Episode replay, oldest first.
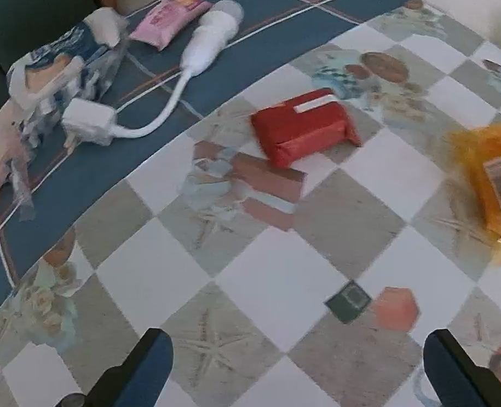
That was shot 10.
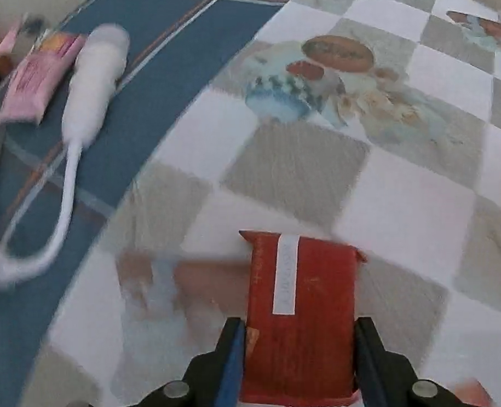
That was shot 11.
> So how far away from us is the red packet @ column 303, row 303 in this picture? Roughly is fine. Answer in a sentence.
The distance between the lens and the red packet @ column 303, row 303 is 11 cm.
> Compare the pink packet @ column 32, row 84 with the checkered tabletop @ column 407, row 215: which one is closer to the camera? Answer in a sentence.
From the camera's viewpoint, the closer of the pink packet @ column 32, row 84 and the checkered tabletop @ column 407, row 215 is the checkered tabletop.
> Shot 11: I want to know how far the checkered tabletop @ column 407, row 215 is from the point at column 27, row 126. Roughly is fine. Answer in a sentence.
As the crow flies, the checkered tabletop @ column 407, row 215 to the point at column 27, row 126 is 30 cm.
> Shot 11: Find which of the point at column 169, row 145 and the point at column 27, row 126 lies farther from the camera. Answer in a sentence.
Given the point at column 169, row 145 and the point at column 27, row 126, the farther one from the lens is the point at column 27, row 126.
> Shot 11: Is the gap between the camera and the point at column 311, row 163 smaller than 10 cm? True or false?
False.
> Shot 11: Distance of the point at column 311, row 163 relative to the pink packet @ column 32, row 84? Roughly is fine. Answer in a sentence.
Between the pink packet @ column 32, row 84 and the point at column 311, row 163, the distance is 23 cm.
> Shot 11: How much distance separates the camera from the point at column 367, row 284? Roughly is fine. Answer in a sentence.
By my estimate, the point at column 367, row 284 is 15 cm from the camera.
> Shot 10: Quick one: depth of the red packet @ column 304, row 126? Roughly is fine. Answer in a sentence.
The range from the camera to the red packet @ column 304, row 126 is 23 cm.
